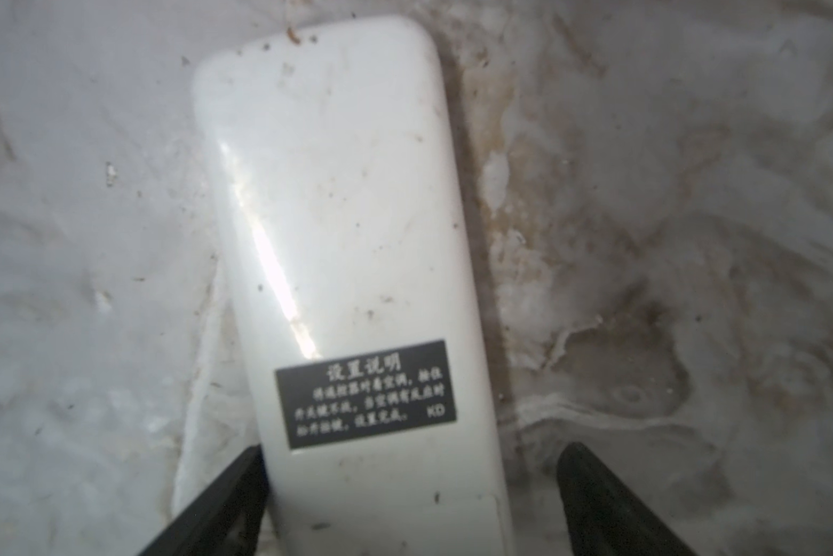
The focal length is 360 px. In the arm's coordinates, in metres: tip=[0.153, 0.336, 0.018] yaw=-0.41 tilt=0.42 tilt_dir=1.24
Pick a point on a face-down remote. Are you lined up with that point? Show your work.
Face-down remote: at (348, 251)
Where the gripper would land: (410, 465)
Gap right in the image: about -0.012 m
Gap up in the image: about 0.054 m
Image right, in the arm's axes = (cos(yaw), sin(yaw)) = (cos(-0.41), sin(-0.41)) = (0.917, -0.399)
Image up, in the arm's axes = (-sin(yaw), cos(yaw)) = (0.399, 0.917)
Move = gap right * image right + gap up * image up = -0.012 * (0.917, -0.399) + 0.054 * (0.399, 0.917) = (0.011, 0.054) m
New position = tip + move = (0.153, 0.336) + (0.011, 0.054) = (0.164, 0.390) m
Length of the move = sqrt(0.011^2 + 0.054^2) = 0.055 m
Lined up (within 0.02 m)? 0.055 >= 0.02, so no
